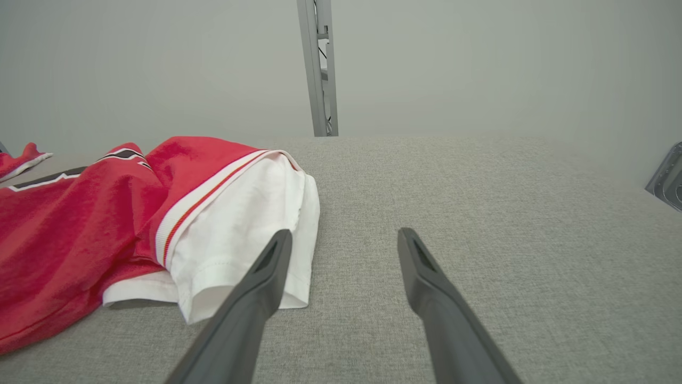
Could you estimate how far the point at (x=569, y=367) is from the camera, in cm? Roughly 13.7 centimeters.
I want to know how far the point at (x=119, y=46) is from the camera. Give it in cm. Roughly 60.1 centimeters.
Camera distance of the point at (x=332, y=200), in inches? Roughly 10.1 inches.
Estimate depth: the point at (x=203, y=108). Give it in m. Roughly 0.682 meters.
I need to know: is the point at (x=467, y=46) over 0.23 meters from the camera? Yes.
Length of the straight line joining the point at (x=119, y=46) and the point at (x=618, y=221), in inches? Roughly 37.8 inches.
